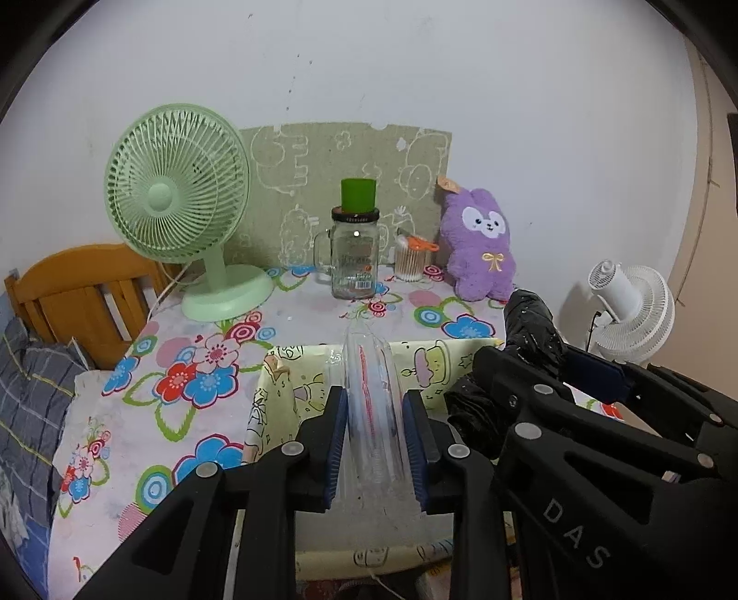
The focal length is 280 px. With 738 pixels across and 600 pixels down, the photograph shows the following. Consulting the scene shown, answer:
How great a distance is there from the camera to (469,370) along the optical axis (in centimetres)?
23.5

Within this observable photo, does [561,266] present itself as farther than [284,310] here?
Yes

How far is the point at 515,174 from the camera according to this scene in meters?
0.49

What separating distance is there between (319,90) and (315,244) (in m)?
0.30

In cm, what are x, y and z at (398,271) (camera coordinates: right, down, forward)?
(5.0, -9.6, 52.4)

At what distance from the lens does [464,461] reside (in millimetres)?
69

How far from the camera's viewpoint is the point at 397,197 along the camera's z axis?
19.91 inches

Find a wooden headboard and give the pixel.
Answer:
[83,290]

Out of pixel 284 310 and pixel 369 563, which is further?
pixel 284 310

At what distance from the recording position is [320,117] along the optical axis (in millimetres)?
399

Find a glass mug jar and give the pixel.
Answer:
(352, 258)

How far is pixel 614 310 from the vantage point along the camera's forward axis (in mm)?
520

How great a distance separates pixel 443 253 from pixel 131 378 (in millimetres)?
585

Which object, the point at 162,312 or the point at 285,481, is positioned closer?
the point at 285,481

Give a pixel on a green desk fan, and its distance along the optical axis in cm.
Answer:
[177,184], 23.6 cm

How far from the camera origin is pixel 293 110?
383 millimetres

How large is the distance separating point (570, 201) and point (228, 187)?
0.72m

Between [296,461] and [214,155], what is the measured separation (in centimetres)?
32.2

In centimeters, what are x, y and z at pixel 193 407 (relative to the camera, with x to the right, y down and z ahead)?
(-20.1, 9.5, 26.3)

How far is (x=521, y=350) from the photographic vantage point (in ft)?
0.37
